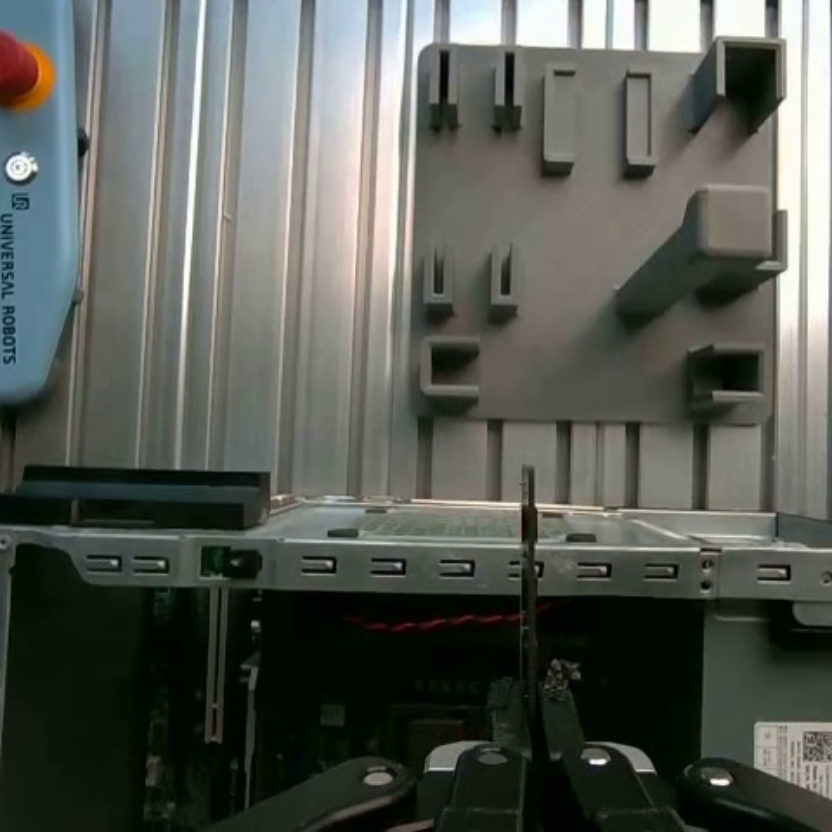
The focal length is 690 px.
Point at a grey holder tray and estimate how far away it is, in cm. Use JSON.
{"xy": [600, 226], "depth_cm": 39.0}
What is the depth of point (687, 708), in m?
0.249
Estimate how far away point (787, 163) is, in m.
0.401
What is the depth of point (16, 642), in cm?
23.5
